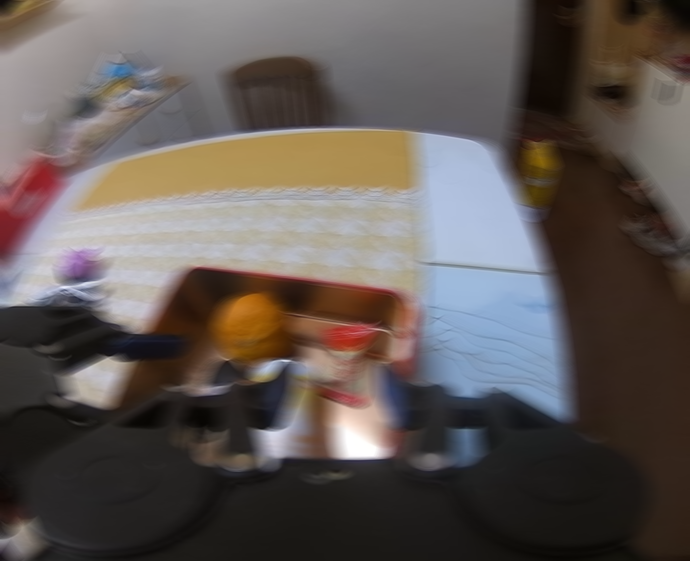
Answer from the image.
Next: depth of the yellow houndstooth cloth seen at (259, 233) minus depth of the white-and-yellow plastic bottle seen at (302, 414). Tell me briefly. 16.9 cm, approximately.
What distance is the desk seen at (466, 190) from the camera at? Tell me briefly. Somewhere near 35.3 cm.
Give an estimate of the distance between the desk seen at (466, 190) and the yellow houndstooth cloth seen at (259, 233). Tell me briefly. Roughly 25.0 cm.
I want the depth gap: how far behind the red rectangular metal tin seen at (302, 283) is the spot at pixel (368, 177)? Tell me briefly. 16.5 cm behind.
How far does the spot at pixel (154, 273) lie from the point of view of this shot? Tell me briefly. About 33.2 cm from the camera.
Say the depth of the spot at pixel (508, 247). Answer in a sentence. I'd say 29.7 cm.
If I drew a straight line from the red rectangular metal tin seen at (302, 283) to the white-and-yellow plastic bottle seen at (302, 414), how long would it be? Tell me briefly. Estimated: 8.8 cm.
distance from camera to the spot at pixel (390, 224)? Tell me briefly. 32.7 cm.
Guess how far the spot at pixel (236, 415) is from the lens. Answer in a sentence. I'd say 7.5 cm.
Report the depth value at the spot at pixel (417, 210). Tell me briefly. Around 33.6 cm.
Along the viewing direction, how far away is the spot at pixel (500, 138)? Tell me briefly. Looks like 103.9 cm.
